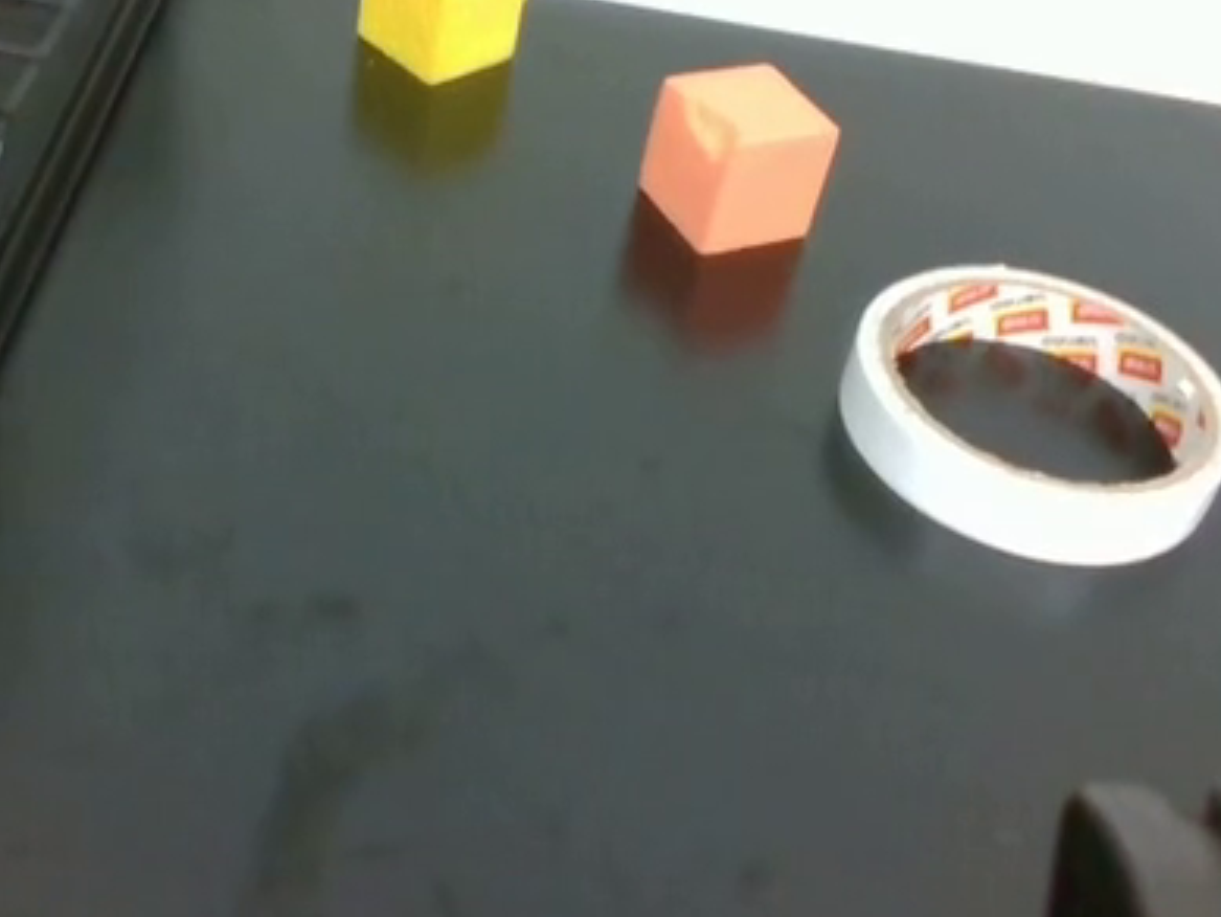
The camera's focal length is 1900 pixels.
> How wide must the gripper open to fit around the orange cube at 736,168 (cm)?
I'd put it at 5.2 cm.
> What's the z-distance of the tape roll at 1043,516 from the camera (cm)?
The camera is 47.4 cm from the tape roll at 1043,516.
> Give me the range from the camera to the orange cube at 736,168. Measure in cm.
Somewhere near 53.7 cm.
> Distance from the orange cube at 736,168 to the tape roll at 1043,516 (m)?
approx 0.132 m
